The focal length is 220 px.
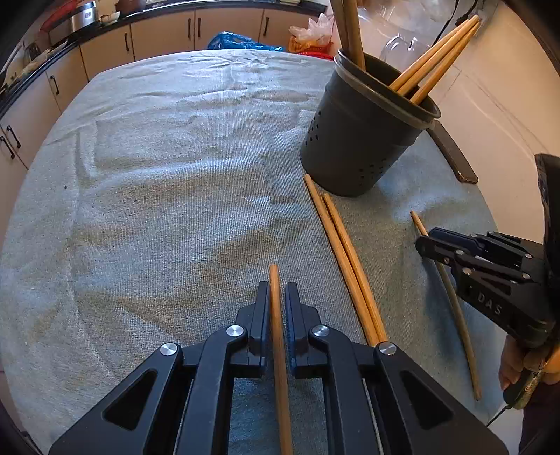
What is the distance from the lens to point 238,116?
19.5 cm

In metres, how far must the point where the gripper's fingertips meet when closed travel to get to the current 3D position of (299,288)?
0.014

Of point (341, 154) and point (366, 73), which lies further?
point (341, 154)

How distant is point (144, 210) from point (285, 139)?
5.45 inches

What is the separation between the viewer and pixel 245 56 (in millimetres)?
280

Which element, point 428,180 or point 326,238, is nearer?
point 326,238

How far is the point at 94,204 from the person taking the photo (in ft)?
0.412

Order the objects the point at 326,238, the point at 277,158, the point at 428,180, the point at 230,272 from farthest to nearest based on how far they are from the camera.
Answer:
1. the point at 428,180
2. the point at 277,158
3. the point at 326,238
4. the point at 230,272

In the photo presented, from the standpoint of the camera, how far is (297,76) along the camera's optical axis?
268 mm

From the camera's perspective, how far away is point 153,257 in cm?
12.2

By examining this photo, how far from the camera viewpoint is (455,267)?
0.115 meters

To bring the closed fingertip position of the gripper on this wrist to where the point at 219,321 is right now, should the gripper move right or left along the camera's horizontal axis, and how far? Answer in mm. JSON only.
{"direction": "left", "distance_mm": 34}

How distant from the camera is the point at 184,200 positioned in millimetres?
144

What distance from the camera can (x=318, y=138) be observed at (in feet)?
0.479

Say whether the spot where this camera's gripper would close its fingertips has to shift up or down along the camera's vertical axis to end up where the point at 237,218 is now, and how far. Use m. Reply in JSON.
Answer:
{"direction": "up", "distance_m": 0.045}

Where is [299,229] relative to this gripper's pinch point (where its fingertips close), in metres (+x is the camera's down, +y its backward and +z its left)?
(-0.037, -0.021, -0.015)

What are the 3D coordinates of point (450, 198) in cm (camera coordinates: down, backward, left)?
(-4.6, -21.8, -23.2)

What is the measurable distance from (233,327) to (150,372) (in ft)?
0.127

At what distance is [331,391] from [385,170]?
156mm

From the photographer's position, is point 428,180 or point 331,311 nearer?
point 331,311

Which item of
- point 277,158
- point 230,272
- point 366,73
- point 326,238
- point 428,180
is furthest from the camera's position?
point 428,180

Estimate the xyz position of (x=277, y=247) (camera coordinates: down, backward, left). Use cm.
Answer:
(0.9, -14.3, 0.1)

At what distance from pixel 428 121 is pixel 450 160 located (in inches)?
10.38

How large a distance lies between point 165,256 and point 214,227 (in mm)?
38

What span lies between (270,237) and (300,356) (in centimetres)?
8.6

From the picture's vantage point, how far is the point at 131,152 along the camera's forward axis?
0.503 feet

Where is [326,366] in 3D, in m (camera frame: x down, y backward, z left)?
(0.048, -0.066, -0.017)
